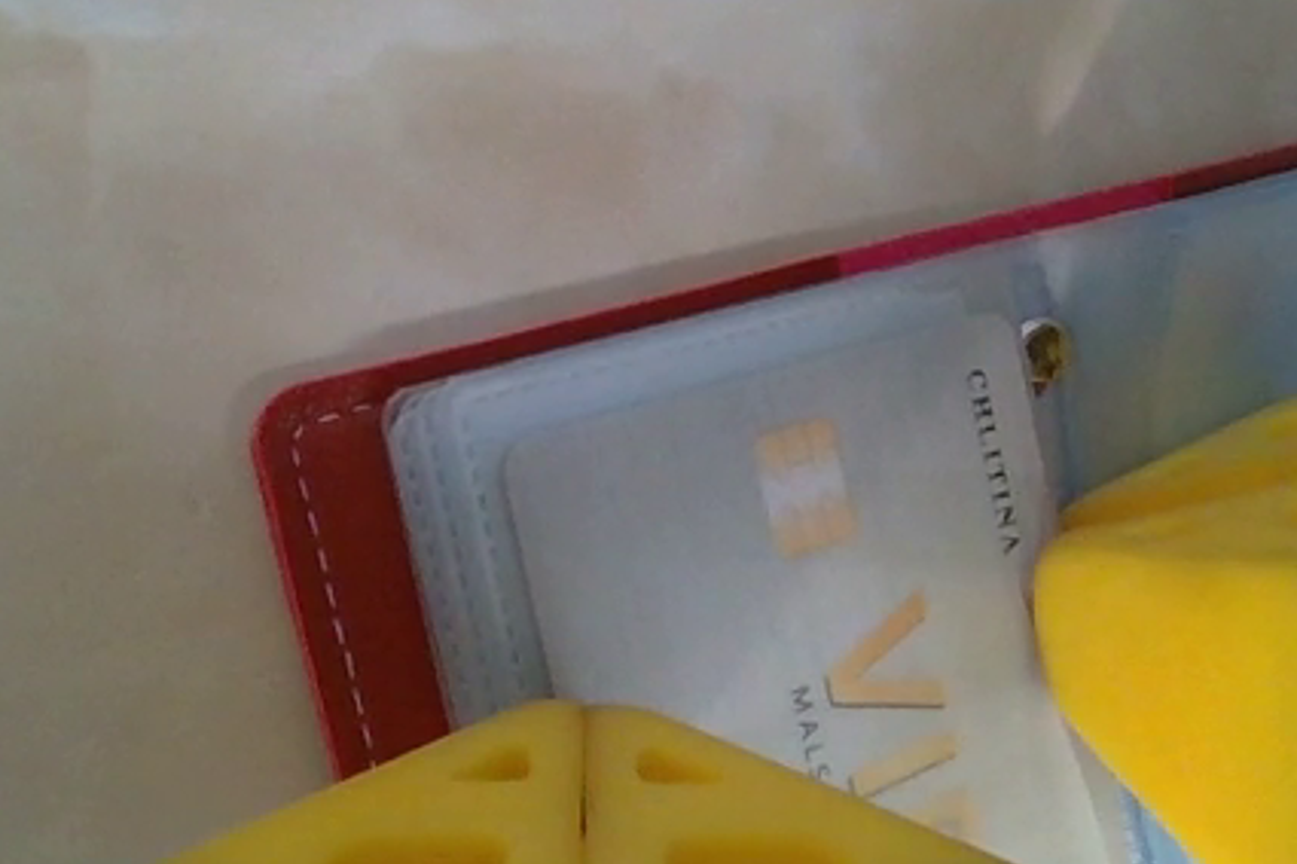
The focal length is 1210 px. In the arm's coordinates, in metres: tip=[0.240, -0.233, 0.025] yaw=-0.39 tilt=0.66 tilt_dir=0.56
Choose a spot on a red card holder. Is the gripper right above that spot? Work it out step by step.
Red card holder: at (321, 428)
Going straight down, the gripper lands at: (520, 727)
Offset right in the image ≈ -0.018 m
Offset up in the image ≈ 0.026 m
Image right, in the arm's axes = (cos(yaw), sin(yaw)) = (cos(-0.39), sin(-0.39)) = (0.925, -0.380)
Image up, in the arm's axes = (-sin(yaw), cos(yaw)) = (0.380, 0.925)
Move = offset right × image right + offset up × image up = -0.018 × (0.925, -0.380) + 0.026 × (0.380, 0.925) = (-0.007, 0.031) m
Goal = tip + move = (0.240, -0.233) + (-0.007, 0.031) = (0.233, -0.202) m
Length of the move = √((-0.007)² + 0.031²) = 0.032 m
Lined up (within 0.02 m)? 0.032 ≥ 0.02, so no
